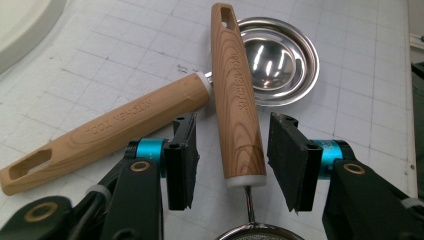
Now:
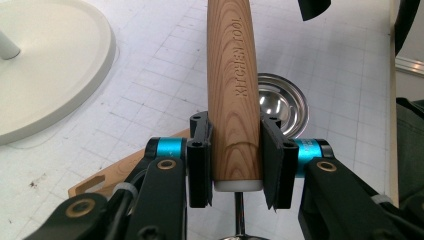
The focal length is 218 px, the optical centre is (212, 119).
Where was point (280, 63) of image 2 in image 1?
[280, 9]
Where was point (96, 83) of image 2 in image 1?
[41, 31]
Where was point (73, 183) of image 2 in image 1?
[9, 162]
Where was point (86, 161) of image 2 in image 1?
[29, 132]
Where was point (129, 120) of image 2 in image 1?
[89, 79]
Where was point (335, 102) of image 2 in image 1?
[347, 55]
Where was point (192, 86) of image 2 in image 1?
[171, 36]
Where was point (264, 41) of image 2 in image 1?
out of view
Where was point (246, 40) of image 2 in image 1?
moved
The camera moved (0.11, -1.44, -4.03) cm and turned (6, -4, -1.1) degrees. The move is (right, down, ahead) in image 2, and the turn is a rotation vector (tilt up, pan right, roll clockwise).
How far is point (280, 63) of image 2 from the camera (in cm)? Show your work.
In image 1: (280, 9)
Lens distortion: small
With the camera's turn undone = (280, 9) rotated by (-6, 4, 1.1) degrees = (295, 35)
Disparity in y = 35 - 63 = -28 px
Pixels from centre = 35 - 119 = -84 px
Depth = (focal length * move down - pixels from centre * move ahead) / disparity = (218 * (-1.44) - (-84) * (-4.03)) / (-28) = (-313.92 - 338.52) / (-28) = -652.44 / (-28) = 23.3 cm
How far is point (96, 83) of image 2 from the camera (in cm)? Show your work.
In image 1: (41, 31)
Lens distortion: small
With the camera's turn undone = (41, 31) rotated by (-6, 4, 1.1) degrees = (71, 57)
Disparity in y = 57 - 83 = -26 px
Pixels from centre = 57 - 119 = -62 px
Depth = (focal length * move down - pixels from centre * move ahead) / disparity = (218 * (-1.44) - (-62) * (-4.03)) / (-26) = (-313.92 - 249.86) / (-26) = -563.78 / (-26) = 21.7 cm
